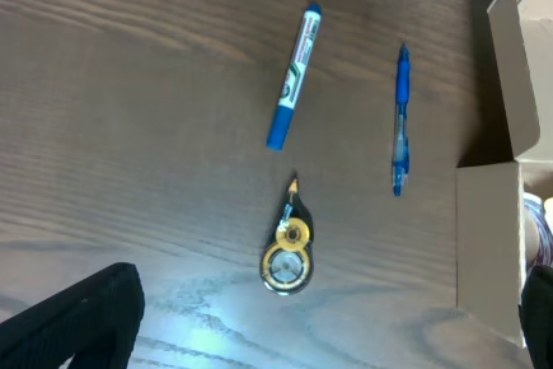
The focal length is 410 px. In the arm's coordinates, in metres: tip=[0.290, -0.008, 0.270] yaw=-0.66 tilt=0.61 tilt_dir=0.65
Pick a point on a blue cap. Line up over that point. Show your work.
Blue cap: at (281, 121)
Spot straight below the gripper: (270, 217)
Gap right in the image ≈ 0.007 m
Gap up in the image ≈ 0.085 m
Image right, in the arm's axes = (cos(yaw), sin(yaw)) = (cos(-0.66), sin(-0.66)) = (0.790, -0.613)
Image up, in the arm's axes = (-sin(yaw), cos(yaw)) = (0.613, 0.790)
Move = gap right * image right + gap up * image up = 0.007 * (0.790, -0.613) + 0.085 * (0.613, 0.790) = (0.058, 0.063) m
Goal = tip + move = (0.290, -0.008) + (0.058, 0.063) = (0.348, 0.055) m
Distance to move = sqrt(0.058^2 + 0.063^2) = 0.086 m
Already lined up (within 0.02 m)? 0.086 >= 0.02, so no
